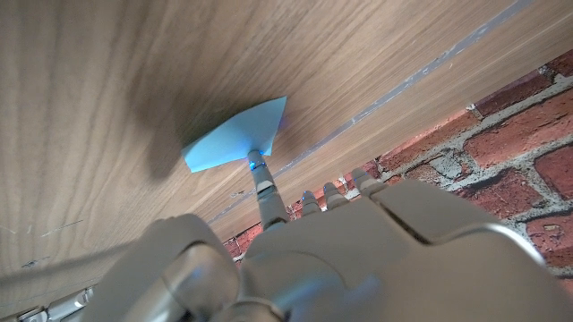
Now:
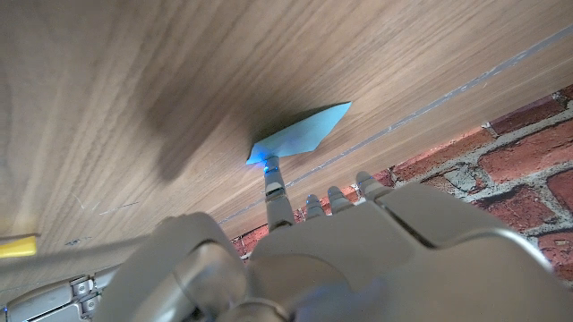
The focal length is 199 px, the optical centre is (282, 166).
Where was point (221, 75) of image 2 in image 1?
[89, 81]
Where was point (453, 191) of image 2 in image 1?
[439, 179]
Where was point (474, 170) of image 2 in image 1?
[459, 156]
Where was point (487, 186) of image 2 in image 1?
[473, 172]
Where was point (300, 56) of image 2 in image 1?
[185, 52]
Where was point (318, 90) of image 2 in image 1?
[235, 88]
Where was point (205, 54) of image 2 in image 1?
[46, 58]
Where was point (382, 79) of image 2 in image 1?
[314, 69]
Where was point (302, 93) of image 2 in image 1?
[215, 93]
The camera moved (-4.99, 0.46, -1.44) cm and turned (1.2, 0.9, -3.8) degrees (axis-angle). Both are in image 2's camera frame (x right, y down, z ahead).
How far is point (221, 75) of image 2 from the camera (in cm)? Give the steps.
Match in image 1: (89, 81)
Lens distortion: small, but non-square pixels can throw off triangulation
Depth ≈ 9.7 cm
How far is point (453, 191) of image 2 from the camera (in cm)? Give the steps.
Match in image 1: (439, 179)
Lens distortion: small
Without the rotation = (439, 179) rotated by (-1.2, -0.9, 3.8) degrees = (433, 193)
Parallax in x = 433 − 453 = -20 px
Pixels from centre = 433 − 282 = 151 px
Depth = (focal length × move right − pixels from centre × move ahead) ÷ parallax = (199 × (-4.99) − 151 × (-1.44)) ÷ (-20) = (-993.01 − (-217.44)) ÷ (-20) = -775.57 ÷ (-20) = 38.8 cm
